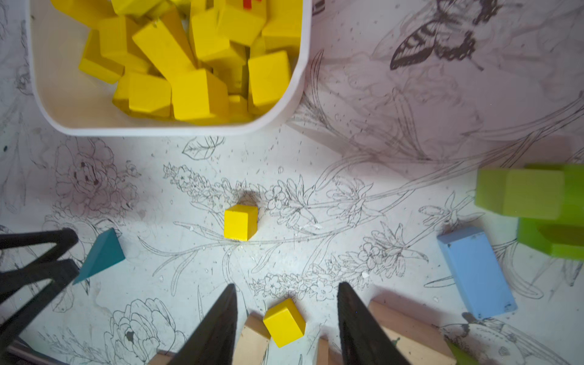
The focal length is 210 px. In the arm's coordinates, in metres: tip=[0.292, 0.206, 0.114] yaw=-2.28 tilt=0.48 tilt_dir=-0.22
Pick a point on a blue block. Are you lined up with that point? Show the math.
Blue block: pixel (465, 246)
Going straight down, the gripper lands at: (314, 230)
Error right in the image ≈ 0.116 m
Error up in the image ≈ 0.000 m
Image right, in the arm's axes = (cos(yaw), sin(yaw)) = (cos(-2.28), sin(-2.28)) = (-0.651, -0.759)
Image up, in the arm's axes = (-sin(yaw), cos(yaw)) = (0.759, -0.651)
Move = error right × image right + error up × image up = 0.116 × (-0.651, -0.759) + 0.000 × (0.759, -0.651) = (-0.076, -0.088) m
Target = tip + move = (0.292, 0.206) + (-0.076, -0.088) = (0.216, 0.118) m
Length of the move = √((-0.076)² + (-0.088)²) = 0.116 m
Lined up (within 0.02 m)? 0.116 ≥ 0.02, so no
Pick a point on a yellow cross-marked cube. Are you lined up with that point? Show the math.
Yellow cross-marked cube: pixel (284, 322)
Going straight down, the gripper lands at: (314, 230)
Error right in the image ≈ -0.027 m
Error up in the image ≈ -0.082 m
Image right, in the arm's axes = (cos(yaw), sin(yaw)) = (cos(-2.28), sin(-2.28)) = (-0.651, -0.759)
Image up, in the arm's axes = (-sin(yaw), cos(yaw)) = (0.759, -0.651)
Move = error right × image right + error up × image up = -0.027 × (-0.651, -0.759) + (-0.082) × (0.759, -0.651) = (-0.045, 0.074) m
Target = tip + move = (0.292, 0.206) + (-0.045, 0.074) = (0.247, 0.280) m
Length of the move = √((-0.045)² + 0.074²) = 0.087 m
Lined up (within 0.02 m)? 0.087 ≥ 0.02, so no
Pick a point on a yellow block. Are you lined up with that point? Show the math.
Yellow block: pixel (100, 67)
Going straight down, the gripper lands at: (314, 230)
Error right in the image ≈ -0.204 m
Error up in the image ≈ 0.146 m
Image right, in the arm's axes = (cos(yaw), sin(yaw)) = (cos(-2.28), sin(-2.28)) = (-0.651, -0.759)
Image up, in the arm's axes = (-sin(yaw), cos(yaw)) = (0.759, -0.651)
Move = error right × image right + error up × image up = -0.204 × (-0.651, -0.759) + 0.146 × (0.759, -0.651) = (0.244, 0.060) m
Target = tip + move = (0.292, 0.206) + (0.244, 0.060) = (0.536, 0.266) m
Length of the move = √(0.244² + 0.060²) = 0.251 m
Lined up (within 0.02 m)? 0.251 ≥ 0.02, so no
